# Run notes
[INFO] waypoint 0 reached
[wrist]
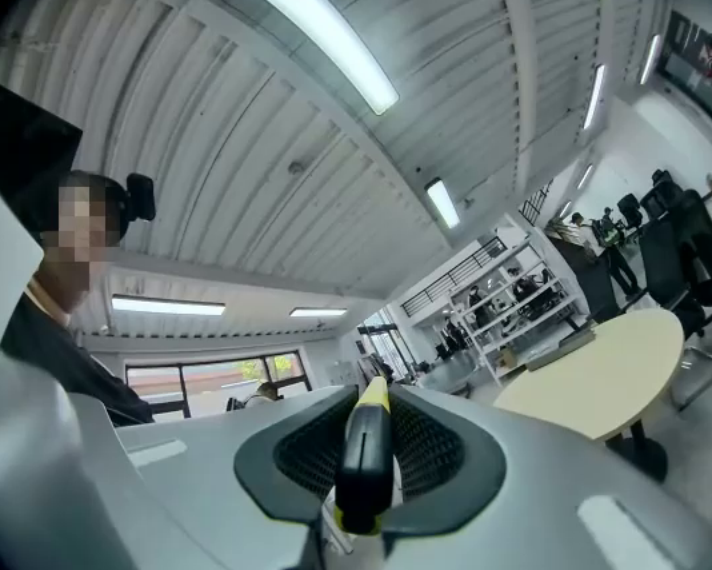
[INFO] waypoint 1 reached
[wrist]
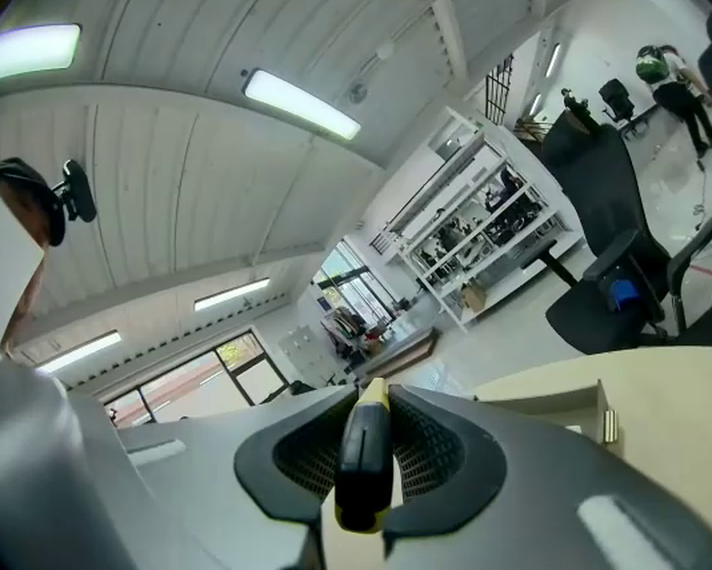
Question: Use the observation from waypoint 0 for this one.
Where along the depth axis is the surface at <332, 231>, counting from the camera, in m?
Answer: About 2.46 m

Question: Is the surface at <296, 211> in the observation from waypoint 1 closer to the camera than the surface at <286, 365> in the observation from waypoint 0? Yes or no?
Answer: Yes

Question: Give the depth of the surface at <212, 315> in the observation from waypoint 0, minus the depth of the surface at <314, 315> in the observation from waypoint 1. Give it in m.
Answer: -2.73 m

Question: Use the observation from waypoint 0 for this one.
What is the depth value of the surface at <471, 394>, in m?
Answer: About 3.18 m

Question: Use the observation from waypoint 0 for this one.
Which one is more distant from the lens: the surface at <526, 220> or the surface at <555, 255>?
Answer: The surface at <526, 220>

